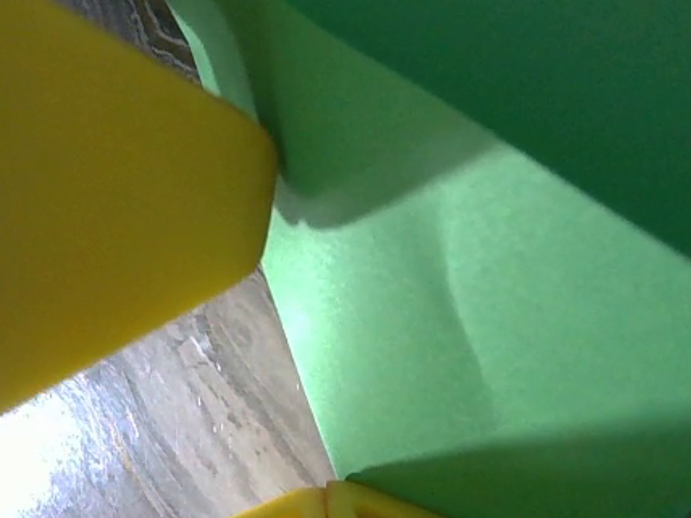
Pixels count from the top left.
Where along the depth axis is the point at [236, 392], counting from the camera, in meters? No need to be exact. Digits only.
0.10

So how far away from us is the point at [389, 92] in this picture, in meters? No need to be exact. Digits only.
0.07

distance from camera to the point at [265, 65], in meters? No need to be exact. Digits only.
0.08

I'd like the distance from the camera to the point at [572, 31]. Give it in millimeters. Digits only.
65

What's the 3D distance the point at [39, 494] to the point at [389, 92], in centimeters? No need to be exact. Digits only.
13

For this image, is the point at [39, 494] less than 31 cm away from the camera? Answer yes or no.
Yes.

